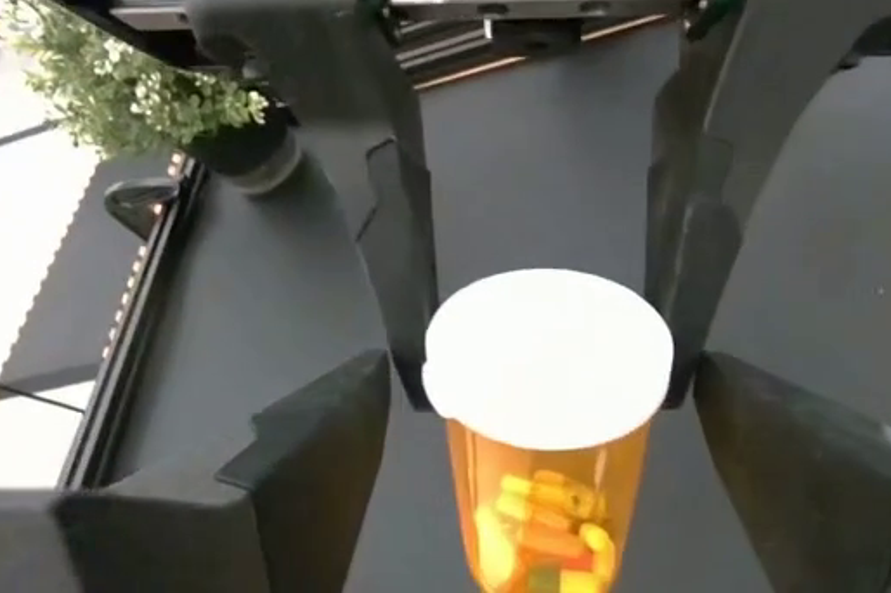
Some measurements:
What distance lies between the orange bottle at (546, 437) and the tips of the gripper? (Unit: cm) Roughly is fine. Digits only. 2
